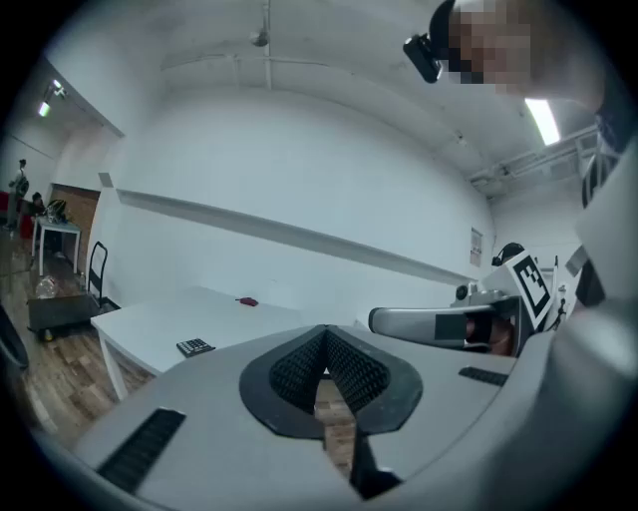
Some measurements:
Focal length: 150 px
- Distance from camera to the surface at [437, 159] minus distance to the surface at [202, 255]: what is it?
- ~0.278 metres
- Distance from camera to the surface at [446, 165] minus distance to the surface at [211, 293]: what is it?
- ~0.362 metres
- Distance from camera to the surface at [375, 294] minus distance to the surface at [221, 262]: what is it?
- ~0.201 metres
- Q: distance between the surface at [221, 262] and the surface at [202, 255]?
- ~0.176 metres
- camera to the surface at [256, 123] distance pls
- ~0.971 metres
